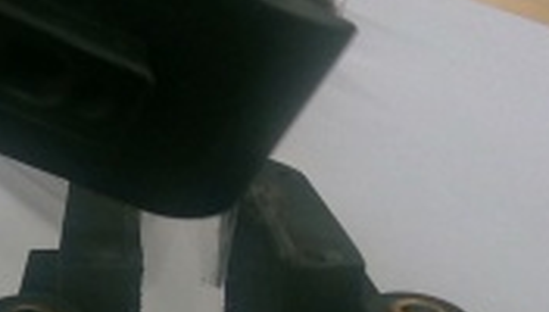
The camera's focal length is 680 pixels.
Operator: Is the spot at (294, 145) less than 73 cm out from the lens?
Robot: Yes
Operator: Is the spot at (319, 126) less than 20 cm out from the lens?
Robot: No
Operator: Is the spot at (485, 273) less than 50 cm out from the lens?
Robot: Yes
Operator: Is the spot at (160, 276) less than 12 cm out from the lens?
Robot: No
